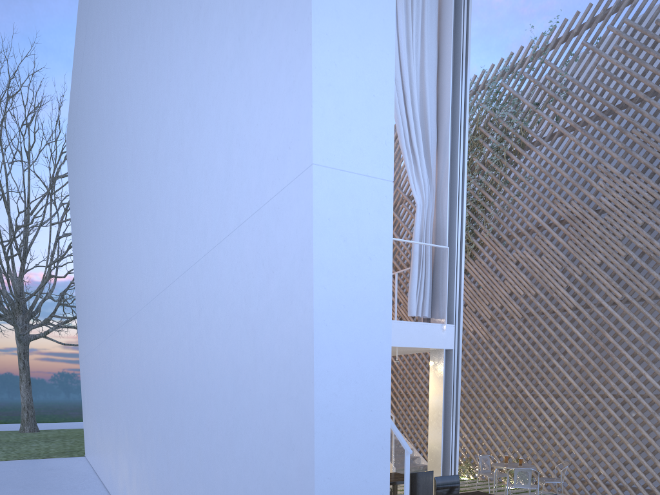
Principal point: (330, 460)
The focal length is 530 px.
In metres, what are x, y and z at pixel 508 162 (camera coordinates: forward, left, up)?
(5.19, -1.75, 2.92)

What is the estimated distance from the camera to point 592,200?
14.7 feet

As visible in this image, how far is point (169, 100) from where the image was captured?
2.02 meters

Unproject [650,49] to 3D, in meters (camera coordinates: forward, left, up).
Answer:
(4.04, -2.44, 3.13)

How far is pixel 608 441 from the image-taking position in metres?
4.59

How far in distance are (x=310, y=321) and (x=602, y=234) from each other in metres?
4.38

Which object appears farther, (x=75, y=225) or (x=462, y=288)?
(x=75, y=225)

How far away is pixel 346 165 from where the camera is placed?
3.51 feet

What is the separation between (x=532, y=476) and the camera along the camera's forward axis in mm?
5231

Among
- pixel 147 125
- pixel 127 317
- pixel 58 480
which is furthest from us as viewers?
pixel 58 480

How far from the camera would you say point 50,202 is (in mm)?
10729

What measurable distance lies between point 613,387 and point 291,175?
4145mm

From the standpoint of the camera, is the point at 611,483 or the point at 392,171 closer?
the point at 392,171

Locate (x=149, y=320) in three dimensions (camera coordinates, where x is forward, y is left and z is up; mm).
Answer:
(2661, 907, 703)

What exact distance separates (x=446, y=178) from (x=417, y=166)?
209 millimetres

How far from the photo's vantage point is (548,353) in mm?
4929

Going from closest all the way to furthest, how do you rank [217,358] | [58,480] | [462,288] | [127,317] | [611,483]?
[217,358], [127,317], [462,288], [611,483], [58,480]

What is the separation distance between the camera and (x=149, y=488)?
2.98m

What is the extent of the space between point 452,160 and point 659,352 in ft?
10.3

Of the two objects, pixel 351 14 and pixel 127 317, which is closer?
pixel 351 14

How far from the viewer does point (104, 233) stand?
4.06m

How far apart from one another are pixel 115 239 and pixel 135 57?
1.24 metres

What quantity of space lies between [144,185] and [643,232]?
376 centimetres
